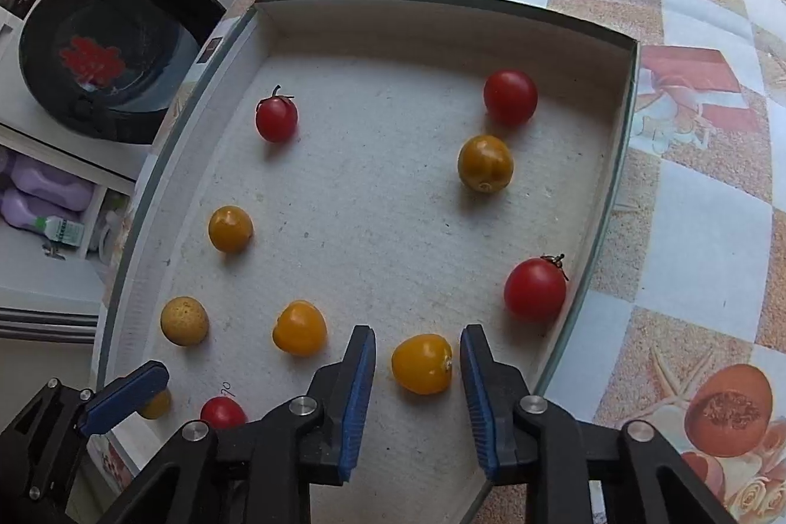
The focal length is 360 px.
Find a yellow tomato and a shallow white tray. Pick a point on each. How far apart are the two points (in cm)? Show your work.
Yellow tomato: at (423, 363), depth ≈ 11.8 cm
Shallow white tray: at (619, 172), depth ≈ 9.7 cm
Gap in the image plane ≈ 8.6 cm
Depth gap = 11.8 - 9.7 = 2.1 cm
Total distance = √(gap in the image plane² + depth gap²) = √(8.6² + 2.1²) = 8.9 cm
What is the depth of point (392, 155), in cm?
15.6
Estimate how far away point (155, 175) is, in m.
0.163
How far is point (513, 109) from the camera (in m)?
0.131
